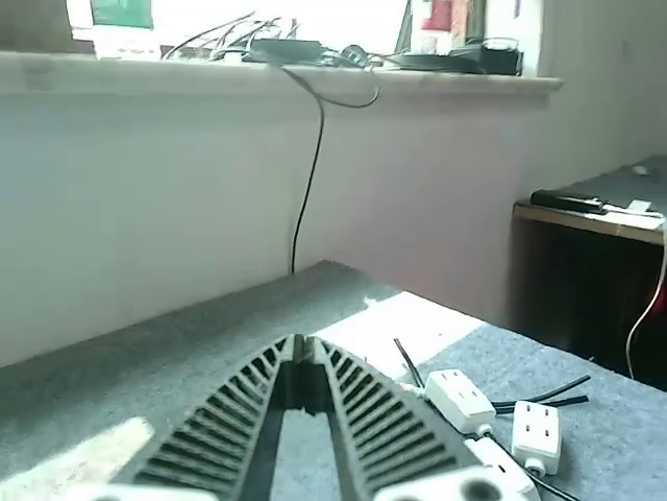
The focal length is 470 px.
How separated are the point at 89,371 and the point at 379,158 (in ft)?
1.465

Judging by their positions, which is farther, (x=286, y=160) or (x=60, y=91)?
(x=286, y=160)

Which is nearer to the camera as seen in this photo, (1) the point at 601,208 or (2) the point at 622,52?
(1) the point at 601,208

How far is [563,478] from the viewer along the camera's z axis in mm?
300

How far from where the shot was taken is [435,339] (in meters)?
0.456

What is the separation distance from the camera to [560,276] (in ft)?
4.116

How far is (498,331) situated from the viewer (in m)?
0.471

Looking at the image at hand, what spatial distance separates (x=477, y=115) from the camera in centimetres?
81.8

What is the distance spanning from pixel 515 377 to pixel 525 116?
0.684m

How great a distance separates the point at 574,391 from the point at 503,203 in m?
0.631

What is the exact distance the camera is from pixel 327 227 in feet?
2.085

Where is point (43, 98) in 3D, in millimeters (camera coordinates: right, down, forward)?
(-239, -120, 374)

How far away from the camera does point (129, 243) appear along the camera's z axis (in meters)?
0.455

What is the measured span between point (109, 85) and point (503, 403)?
415 millimetres

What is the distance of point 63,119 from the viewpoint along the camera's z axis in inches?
15.34

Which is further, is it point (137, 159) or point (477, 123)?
point (477, 123)

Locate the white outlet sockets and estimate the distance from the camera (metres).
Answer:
[537,432], 0.316 metres

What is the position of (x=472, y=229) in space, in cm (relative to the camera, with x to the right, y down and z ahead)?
(24.6, -4.1, 90.4)
